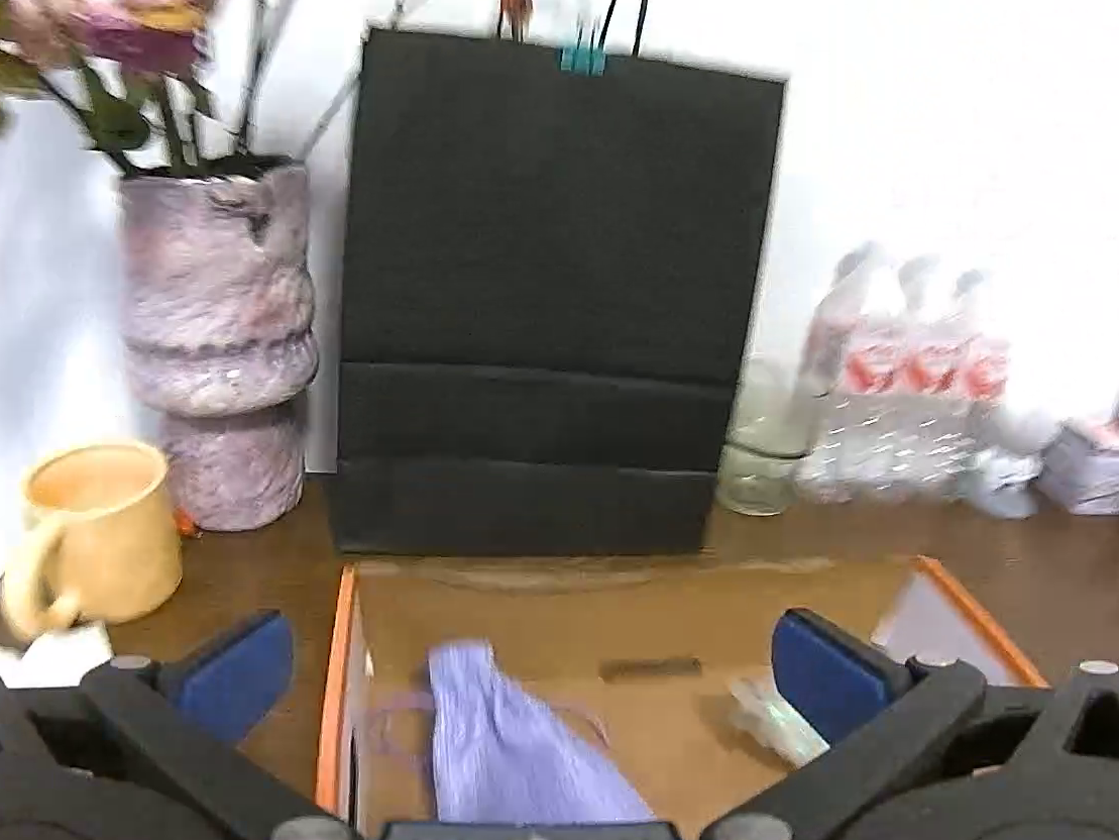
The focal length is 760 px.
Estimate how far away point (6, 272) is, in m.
0.502
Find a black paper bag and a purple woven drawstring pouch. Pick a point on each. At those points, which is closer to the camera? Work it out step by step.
Black paper bag: pixel (557, 235), depth ≈ 43.6 cm
Purple woven drawstring pouch: pixel (507, 763), depth ≈ 30.8 cm
Depths: 30.8 < 43.6
Answer: purple woven drawstring pouch
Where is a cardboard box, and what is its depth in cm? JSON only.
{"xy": [563, 627], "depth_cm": 38.9}
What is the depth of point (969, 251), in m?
0.586
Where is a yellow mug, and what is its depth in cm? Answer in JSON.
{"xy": [131, 558], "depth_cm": 38.3}
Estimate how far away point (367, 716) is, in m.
0.345
